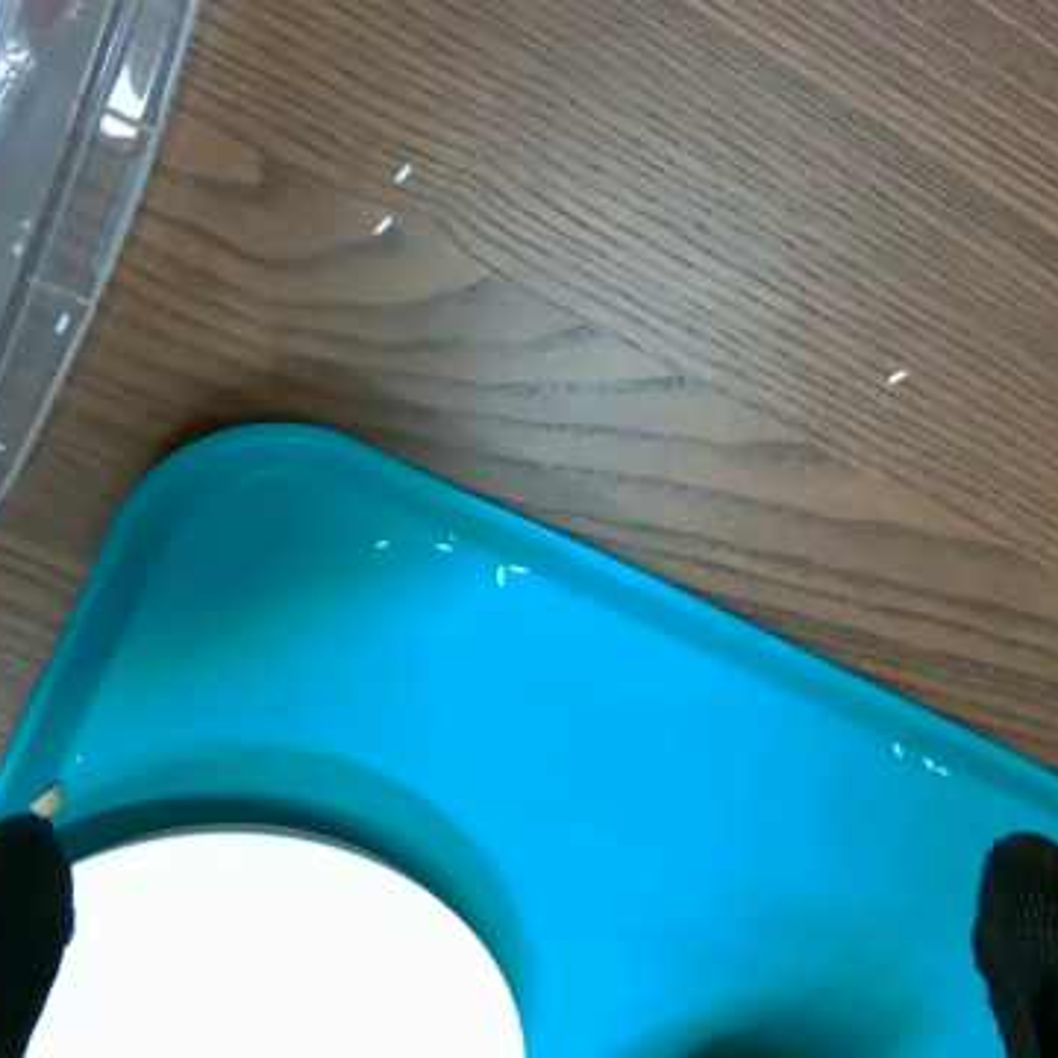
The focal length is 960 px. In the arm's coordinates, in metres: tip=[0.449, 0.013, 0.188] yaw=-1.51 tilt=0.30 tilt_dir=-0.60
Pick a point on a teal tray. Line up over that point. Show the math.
Teal tray: at (362, 665)
Where the gripper would land: (400, 509)
Error right in the image: about -0.012 m
Error up in the image: about -0.047 m
Image right, in the arm's axes = (cos(yaw), sin(yaw)) = (cos(-1.51), sin(-1.51)) = (0.061, -0.998)
Image up, in the arm's axes = (-sin(yaw), cos(yaw)) = (0.998, 0.061)
Move = error right * image right + error up * image up = -0.012 * (0.061, -0.998) + (-0.047) * (0.998, 0.061) = (-0.048, 0.009) m
Goal = tip + move = (0.449, 0.013) + (-0.048, 0.009) = (0.401, 0.022) m
Length of the move = sqrt((-0.048)^2 + 0.009^2) = 0.049 m
Already lined up (within 0.02 m)? 0.049 >= 0.02, so no
